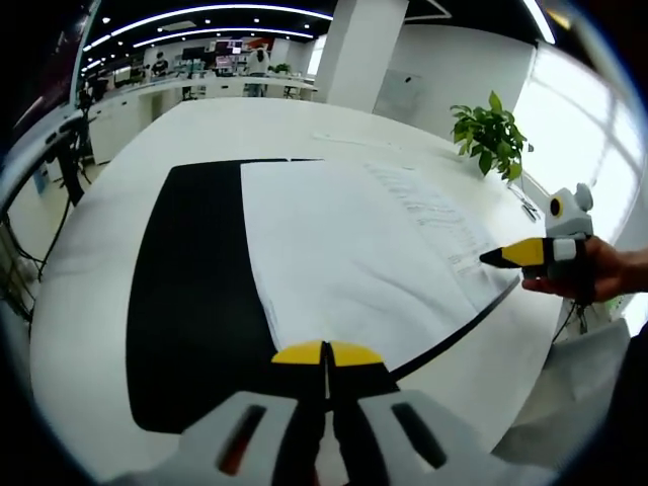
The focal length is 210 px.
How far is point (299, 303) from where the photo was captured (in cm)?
14.9

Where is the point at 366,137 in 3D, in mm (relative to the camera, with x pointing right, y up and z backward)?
(110, 295, -537)

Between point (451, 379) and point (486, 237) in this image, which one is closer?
point (451, 379)

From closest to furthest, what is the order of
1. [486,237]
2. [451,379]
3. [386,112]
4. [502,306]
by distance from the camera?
[451,379], [502,306], [486,237], [386,112]

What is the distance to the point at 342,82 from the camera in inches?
85.43

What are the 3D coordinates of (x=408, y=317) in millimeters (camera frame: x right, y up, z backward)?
(66, -60, -155)

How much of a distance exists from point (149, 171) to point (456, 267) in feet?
1.439

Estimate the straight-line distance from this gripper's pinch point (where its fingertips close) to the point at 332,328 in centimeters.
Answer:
2.4

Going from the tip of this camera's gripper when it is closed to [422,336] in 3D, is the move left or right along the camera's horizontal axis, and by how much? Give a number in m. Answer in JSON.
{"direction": "right", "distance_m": 0.072}

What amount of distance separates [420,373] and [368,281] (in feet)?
0.289

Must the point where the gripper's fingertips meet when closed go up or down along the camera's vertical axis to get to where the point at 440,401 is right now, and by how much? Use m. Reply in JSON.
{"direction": "down", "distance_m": 0.062}

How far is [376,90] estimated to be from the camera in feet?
7.886

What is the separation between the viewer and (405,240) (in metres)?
0.223

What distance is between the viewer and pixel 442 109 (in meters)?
2.095

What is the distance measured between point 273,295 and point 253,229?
73 millimetres

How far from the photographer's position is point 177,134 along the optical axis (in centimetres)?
34.0

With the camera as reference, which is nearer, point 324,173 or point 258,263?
point 258,263

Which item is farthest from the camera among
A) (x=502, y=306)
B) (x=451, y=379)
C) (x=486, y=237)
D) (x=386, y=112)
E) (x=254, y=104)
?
(x=386, y=112)

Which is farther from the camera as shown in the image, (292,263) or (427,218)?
(427,218)

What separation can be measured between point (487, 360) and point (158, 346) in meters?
0.278

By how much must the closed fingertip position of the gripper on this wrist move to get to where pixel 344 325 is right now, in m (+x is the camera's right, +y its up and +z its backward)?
(0.009, 0.000, -0.027)

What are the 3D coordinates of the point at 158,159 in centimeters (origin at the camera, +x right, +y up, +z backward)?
(-28.2, 14.0, -25.4)

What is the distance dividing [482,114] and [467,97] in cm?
202.2

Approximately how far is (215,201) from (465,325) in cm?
29.2

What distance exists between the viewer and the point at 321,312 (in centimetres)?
14.7

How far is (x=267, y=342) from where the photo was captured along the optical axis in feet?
0.410

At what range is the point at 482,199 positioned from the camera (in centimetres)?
46.2
